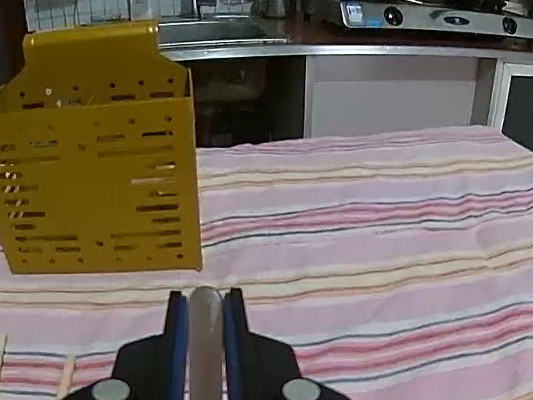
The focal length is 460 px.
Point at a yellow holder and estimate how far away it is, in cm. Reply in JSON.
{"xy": [86, 145], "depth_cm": 28.9}
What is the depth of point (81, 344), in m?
0.266
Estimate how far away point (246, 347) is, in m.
0.089
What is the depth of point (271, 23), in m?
1.297
